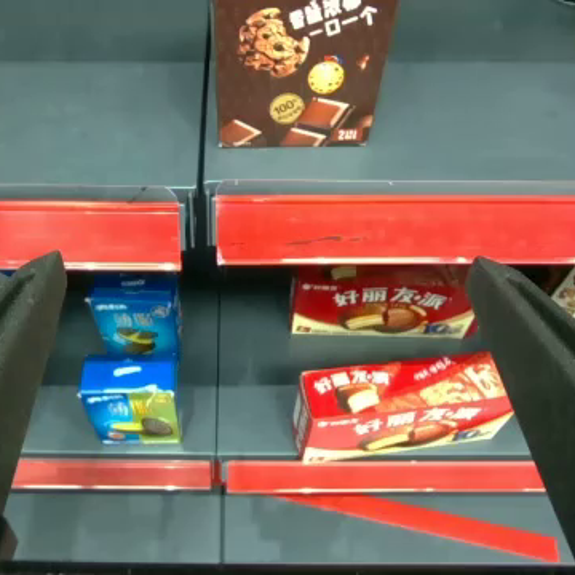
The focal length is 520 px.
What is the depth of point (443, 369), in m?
0.589
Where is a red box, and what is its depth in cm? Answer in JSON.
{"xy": [400, 406], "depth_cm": 56.6}
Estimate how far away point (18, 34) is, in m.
0.429
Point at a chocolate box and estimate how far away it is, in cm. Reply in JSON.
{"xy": [301, 53], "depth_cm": 30.8}
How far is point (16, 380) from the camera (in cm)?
9.5
